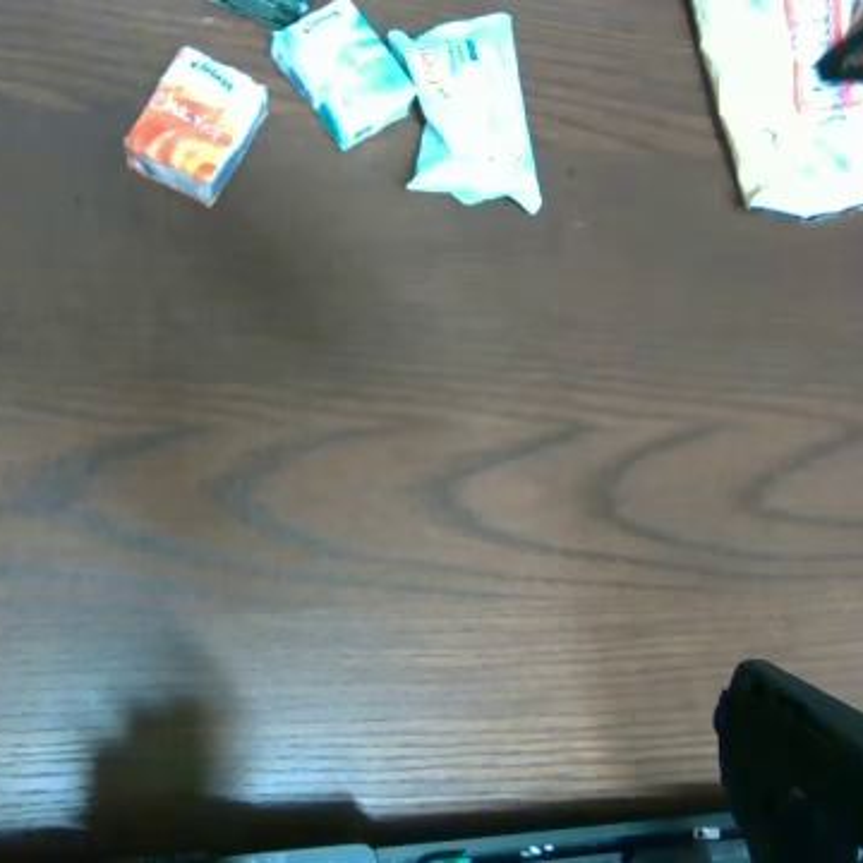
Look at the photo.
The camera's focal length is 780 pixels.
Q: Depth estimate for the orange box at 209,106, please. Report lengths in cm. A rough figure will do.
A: ~42 centimeters
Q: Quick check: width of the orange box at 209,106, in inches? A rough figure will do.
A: ~2 inches
